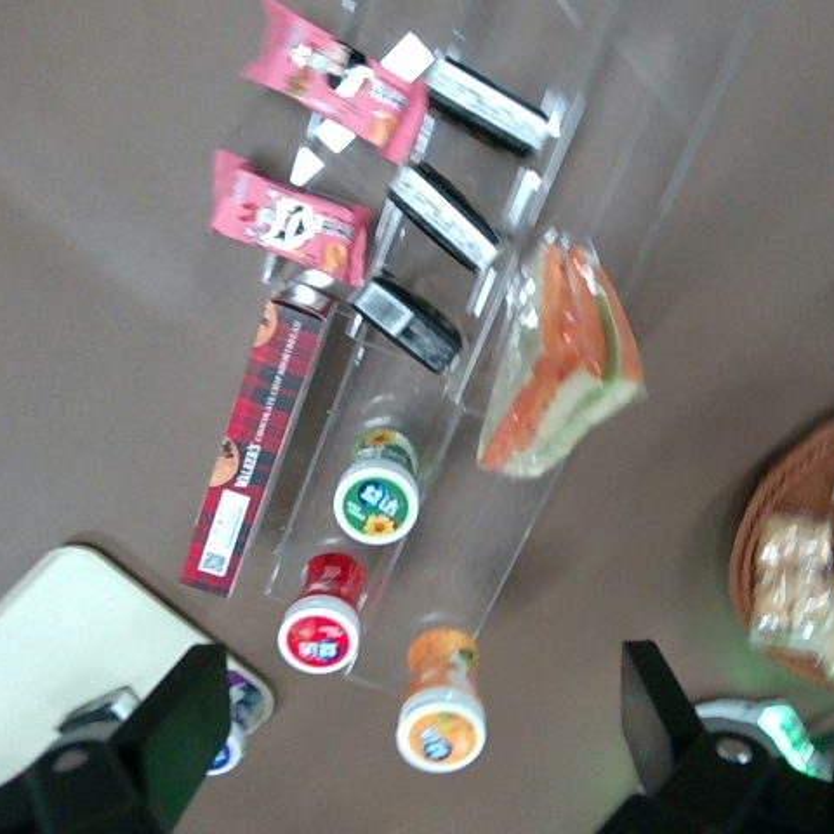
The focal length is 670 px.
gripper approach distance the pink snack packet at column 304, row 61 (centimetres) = 32.2
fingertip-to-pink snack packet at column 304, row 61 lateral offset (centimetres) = 10.4 left
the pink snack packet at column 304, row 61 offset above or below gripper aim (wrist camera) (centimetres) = 25.2 up
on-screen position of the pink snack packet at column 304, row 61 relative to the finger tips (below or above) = above
